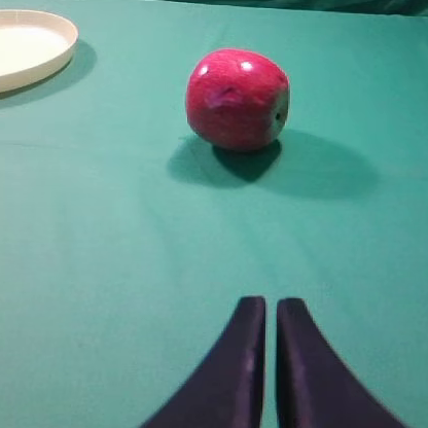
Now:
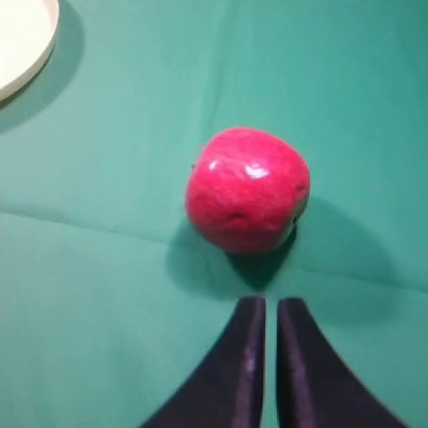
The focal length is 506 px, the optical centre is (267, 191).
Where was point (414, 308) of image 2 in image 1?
[389, 186]
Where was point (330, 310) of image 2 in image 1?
[315, 190]
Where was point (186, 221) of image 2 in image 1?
[184, 144]
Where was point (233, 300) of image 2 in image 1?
[227, 188]
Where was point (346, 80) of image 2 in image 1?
[312, 72]
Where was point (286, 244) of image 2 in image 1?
[272, 155]
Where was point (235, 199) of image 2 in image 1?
[228, 75]
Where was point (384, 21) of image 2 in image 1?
[338, 45]
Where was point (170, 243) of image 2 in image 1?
[170, 158]
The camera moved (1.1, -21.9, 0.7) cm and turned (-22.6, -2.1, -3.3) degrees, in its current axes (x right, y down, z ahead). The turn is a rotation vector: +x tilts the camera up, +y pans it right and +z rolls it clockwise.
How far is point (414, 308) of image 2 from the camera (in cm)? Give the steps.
In image 1: (389, 186)
Lens distortion: small
Corrected for the turn = (389, 186) rotated by (22.6, 2.1, 3.3) degrees = (427, -18)
Parallax in y = -18 - 308 = -326 px
Pixels from centre = -18 - 191 = -209 px
Depth = (focal length · move down - pixels from centre · move ahead) / parallax = (506 · (-21.9) - (-209) · 0.7) / (-326) = (-11081.4 - (-146.3)) / (-326) = -10935.1 / (-326) = 33.5 cm
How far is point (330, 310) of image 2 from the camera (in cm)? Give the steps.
In image 1: (315, 190)
Lens distortion: small
Corrected for the turn = (315, 190) rotated by (22.6, 2.1, 3.3) degrees = (345, -17)
Parallax in y = -17 - 310 = -327 px
Pixels from centre = -17 - 191 = -208 px
Depth = (focal length · move down - pixels from centre · move ahead) / parallax = (506 · (-21.9) - (-208) · 0.7) / (-327) = (-11081.4 - (-145.6)) / (-327) = -10935.8 / (-327) = 33.4 cm
